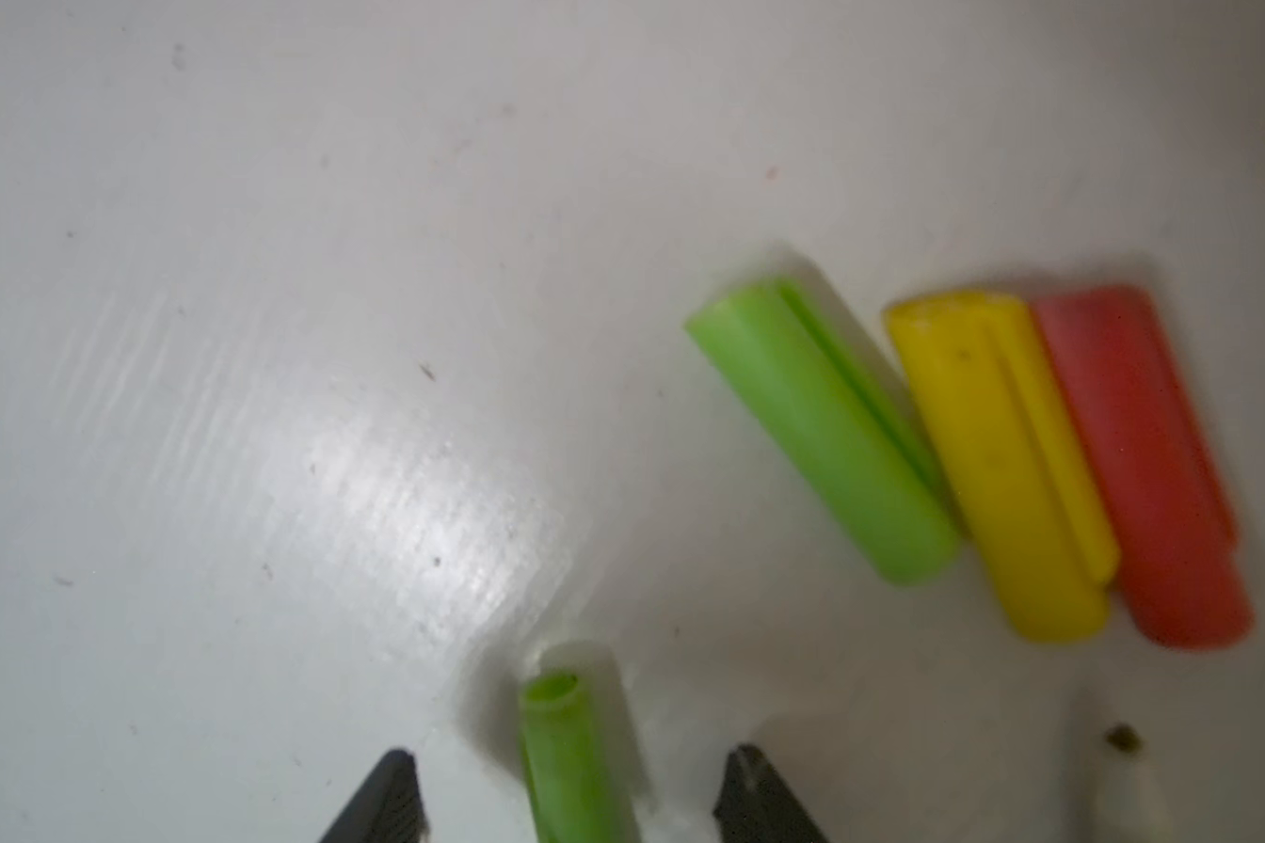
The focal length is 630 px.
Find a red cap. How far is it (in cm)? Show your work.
Position in the image: (1143, 462)
Opposite edges: (1094, 288), (1208, 649)
Size in pixels = √((1208 − 1094)² + (649 − 288)²) = 379 px
Real size ≈ 4.1 cm
Depth = focal length × real size / size in pixels = 630 × 4.1 / 379 = 6.8 cm
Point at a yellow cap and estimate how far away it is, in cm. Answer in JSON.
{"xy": [997, 462], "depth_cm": 7.5}
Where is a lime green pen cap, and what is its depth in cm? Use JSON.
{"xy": [578, 824], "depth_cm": 9.6}
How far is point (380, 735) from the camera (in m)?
0.11
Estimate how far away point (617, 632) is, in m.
0.10
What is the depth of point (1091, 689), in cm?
8.4
